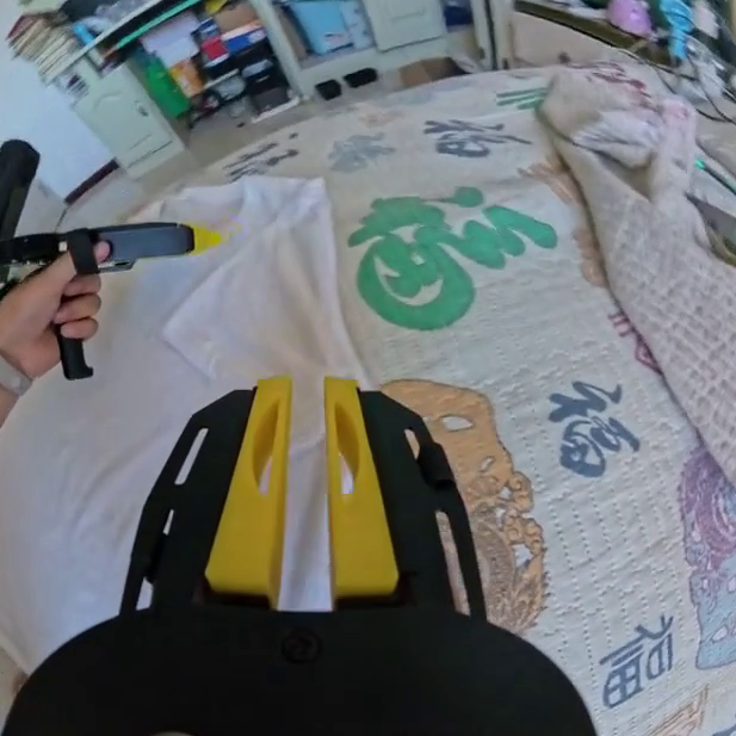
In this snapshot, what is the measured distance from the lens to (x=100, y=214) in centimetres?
148.8

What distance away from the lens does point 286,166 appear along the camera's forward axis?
14.62 inches

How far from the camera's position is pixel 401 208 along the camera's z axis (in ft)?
0.945

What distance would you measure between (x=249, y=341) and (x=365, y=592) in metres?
0.228

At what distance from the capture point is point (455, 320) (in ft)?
0.770

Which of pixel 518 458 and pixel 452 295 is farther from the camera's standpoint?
pixel 452 295

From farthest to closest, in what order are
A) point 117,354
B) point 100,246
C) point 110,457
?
point 117,354, point 110,457, point 100,246

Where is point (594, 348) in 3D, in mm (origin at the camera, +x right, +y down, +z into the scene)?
(158, -15, 207)

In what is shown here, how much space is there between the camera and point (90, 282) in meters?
0.194

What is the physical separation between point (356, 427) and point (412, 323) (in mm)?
156

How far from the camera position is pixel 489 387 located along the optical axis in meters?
0.210

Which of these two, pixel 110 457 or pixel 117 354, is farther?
pixel 117 354

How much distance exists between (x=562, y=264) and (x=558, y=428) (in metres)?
0.134

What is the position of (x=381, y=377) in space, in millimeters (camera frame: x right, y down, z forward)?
(9, 6, 224)

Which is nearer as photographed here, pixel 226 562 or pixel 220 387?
pixel 226 562

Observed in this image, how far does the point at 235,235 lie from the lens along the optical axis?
0.320 meters

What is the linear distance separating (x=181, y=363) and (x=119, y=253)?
0.106 m

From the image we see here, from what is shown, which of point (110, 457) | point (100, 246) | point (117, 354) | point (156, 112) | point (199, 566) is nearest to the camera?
point (199, 566)

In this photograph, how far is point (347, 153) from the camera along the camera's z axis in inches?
13.94

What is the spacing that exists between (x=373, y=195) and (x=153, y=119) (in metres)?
1.903

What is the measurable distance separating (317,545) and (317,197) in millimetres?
314

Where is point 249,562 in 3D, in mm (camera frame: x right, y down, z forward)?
(-22, 39, 56)

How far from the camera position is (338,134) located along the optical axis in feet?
1.255
